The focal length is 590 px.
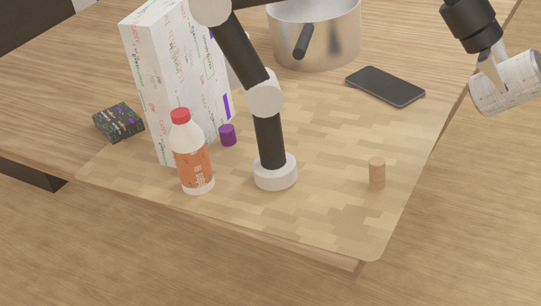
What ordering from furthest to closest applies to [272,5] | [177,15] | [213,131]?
[272,5], [213,131], [177,15]

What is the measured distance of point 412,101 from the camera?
1.098 metres

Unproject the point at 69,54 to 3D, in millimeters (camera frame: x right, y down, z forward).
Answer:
(-495, -243, 1464)

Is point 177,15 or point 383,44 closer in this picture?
point 177,15

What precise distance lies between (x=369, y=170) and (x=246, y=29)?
2.194 ft

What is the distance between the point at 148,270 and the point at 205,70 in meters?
1.035

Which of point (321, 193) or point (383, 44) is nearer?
point (321, 193)

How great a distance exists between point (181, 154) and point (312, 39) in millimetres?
419

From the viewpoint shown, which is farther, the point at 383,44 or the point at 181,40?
the point at 383,44

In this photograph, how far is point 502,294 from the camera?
1635 mm

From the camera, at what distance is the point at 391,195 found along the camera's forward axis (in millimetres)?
911

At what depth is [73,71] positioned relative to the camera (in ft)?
4.549

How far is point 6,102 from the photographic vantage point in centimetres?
131.0

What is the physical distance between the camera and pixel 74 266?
1.935 meters

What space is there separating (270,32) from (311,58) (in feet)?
0.363

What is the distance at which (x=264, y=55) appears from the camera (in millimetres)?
1330

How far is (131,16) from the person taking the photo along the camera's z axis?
89.8 cm

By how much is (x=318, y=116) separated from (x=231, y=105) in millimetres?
166

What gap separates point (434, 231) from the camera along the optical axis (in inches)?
73.00

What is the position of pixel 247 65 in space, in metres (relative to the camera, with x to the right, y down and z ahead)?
(-0.031, -0.121, 0.825)

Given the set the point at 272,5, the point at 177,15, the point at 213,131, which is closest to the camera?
the point at 177,15

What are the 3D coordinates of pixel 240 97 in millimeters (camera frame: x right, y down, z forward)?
(-60, -111, 1194)

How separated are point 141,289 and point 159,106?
101.6cm
